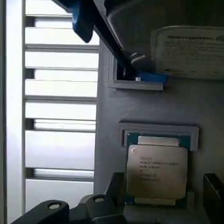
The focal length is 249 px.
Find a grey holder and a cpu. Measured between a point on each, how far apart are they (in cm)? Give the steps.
Grey holder: at (194, 137), depth ≈ 17.4 cm
Cpu: at (156, 170), depth ≈ 17.3 cm
Offset in the image plane ≈ 3.5 cm
Depth offset = 17.4 − 17.3 = 0.1 cm
Straight-line distance = √(offset in the image plane² + depth offset²) = √(3.5² + 0.1²) = 3.5 cm
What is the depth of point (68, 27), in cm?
19.0
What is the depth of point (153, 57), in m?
0.104
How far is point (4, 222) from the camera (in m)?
0.202
